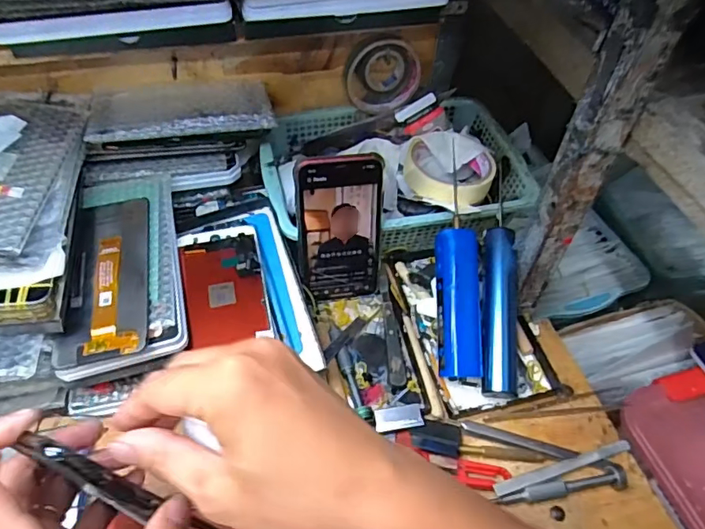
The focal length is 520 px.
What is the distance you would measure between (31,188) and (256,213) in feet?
0.62

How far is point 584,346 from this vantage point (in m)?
0.60

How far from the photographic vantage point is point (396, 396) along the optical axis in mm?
454

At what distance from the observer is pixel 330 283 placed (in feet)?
1.66

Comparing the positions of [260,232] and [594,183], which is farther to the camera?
[260,232]

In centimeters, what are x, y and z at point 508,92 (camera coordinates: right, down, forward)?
(26.3, -28.9, 88.0)

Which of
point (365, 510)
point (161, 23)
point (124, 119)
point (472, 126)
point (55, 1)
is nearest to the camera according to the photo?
point (365, 510)

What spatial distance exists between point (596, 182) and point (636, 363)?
0.28 meters

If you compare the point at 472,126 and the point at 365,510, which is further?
the point at 472,126

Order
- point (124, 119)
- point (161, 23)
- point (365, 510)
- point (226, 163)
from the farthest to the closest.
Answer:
point (226, 163)
point (124, 119)
point (161, 23)
point (365, 510)

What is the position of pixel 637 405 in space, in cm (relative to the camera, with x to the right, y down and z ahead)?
(27.0, 13.4, 49.7)

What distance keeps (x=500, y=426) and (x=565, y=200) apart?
19.6 cm

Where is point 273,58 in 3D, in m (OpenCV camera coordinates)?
(-0.082, -0.214, 0.541)

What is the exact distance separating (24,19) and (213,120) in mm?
158

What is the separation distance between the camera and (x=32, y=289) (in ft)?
1.27

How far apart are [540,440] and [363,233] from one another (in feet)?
0.76

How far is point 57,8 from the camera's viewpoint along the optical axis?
1.261 ft

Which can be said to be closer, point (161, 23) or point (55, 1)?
point (55, 1)

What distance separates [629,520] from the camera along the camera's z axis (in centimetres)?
39.9

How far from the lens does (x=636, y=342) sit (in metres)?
0.59

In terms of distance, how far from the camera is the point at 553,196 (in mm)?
417

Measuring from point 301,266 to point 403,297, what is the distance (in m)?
0.11

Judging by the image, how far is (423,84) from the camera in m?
0.58
